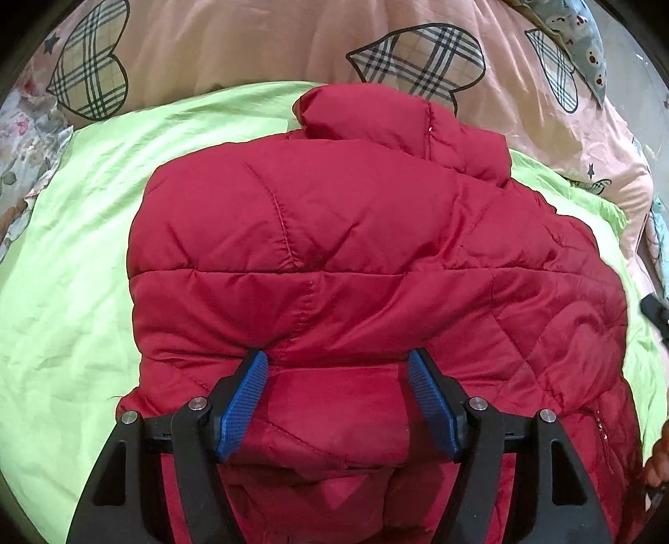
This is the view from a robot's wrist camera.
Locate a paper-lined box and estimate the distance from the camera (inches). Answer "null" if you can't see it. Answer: null
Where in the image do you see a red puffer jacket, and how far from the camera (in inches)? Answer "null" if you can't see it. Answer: (356, 260), 4.0 inches
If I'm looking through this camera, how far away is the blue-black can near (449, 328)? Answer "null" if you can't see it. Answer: null
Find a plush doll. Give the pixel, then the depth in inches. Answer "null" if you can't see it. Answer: null
